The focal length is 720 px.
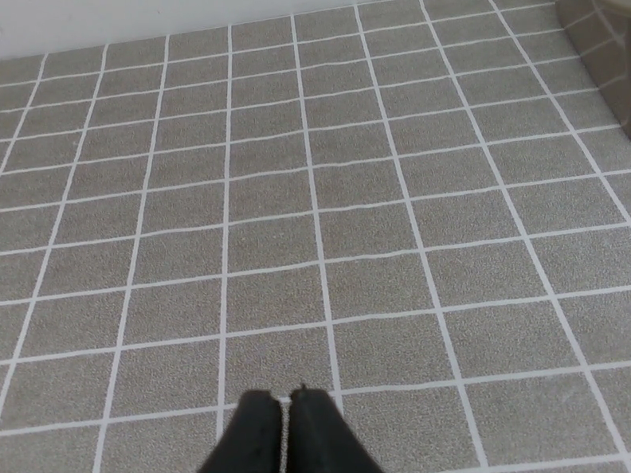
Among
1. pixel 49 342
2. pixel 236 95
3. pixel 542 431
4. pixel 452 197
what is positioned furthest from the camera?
pixel 236 95

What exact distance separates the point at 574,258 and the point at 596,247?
0.044ft

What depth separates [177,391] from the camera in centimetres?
28.8

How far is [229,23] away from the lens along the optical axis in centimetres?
55.9

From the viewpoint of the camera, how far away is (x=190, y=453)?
10.42 inches

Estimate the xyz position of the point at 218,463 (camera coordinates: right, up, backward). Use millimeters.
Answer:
(-12, -28, -89)

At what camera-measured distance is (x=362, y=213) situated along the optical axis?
1.207 feet

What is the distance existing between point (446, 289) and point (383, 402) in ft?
0.223

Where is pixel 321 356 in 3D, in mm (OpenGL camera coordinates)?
(2, -50, -297)

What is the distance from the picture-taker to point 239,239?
0.359 meters

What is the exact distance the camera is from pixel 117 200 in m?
0.392

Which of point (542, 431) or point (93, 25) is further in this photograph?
point (93, 25)

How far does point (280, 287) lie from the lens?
331mm

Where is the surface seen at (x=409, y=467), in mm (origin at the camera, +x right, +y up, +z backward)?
(33, -82, -255)

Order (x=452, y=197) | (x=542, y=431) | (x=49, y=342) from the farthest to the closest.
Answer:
(x=452, y=197), (x=49, y=342), (x=542, y=431)

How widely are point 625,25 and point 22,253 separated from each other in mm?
306

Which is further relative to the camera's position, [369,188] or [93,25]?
[93,25]

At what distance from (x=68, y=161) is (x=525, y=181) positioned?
0.261 m

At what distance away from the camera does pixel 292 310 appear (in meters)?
0.318

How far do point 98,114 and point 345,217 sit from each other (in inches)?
7.84

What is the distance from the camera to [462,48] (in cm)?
49.3

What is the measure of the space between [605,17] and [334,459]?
1.092 ft

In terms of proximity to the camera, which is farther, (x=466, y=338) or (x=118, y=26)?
(x=118, y=26)
